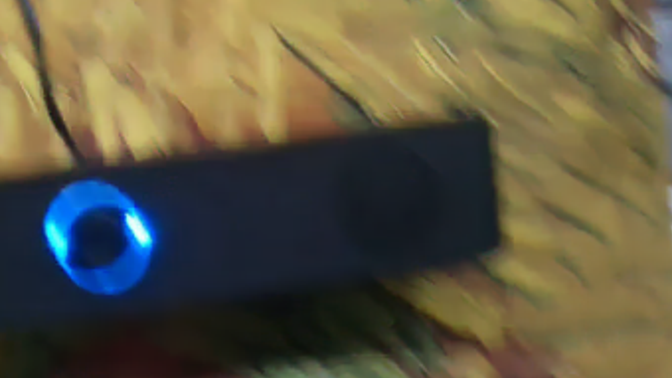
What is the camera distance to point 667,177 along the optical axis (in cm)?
41.4

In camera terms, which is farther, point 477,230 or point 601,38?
point 601,38

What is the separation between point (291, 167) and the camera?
333 mm

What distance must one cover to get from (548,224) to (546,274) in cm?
2.2

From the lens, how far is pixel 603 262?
0.410 metres

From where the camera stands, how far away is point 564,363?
407 mm

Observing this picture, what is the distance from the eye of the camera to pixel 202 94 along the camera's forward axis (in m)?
0.385

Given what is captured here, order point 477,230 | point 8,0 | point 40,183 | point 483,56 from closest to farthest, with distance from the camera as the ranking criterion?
point 40,183 < point 477,230 < point 8,0 < point 483,56

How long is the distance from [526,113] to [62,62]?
0.672 ft

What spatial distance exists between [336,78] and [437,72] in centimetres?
4.4

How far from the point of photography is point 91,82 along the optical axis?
1.242 feet

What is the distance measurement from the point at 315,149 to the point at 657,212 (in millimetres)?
170

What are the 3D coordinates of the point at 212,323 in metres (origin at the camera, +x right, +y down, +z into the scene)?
(-0.054, 0.059, 0.386)

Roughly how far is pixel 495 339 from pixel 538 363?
22 mm

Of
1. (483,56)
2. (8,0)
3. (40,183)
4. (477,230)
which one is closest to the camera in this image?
(40,183)

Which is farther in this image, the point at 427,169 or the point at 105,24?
the point at 105,24

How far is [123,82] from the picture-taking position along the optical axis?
1.248 feet

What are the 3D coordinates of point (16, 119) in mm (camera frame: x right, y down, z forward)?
(-138, -30, 374)

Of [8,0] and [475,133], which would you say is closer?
[475,133]

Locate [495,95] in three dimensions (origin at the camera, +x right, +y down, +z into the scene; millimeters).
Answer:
(69, -41, 403)

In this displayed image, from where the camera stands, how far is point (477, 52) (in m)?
0.402

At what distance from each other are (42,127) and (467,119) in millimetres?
179

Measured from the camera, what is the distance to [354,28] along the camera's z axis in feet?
1.294
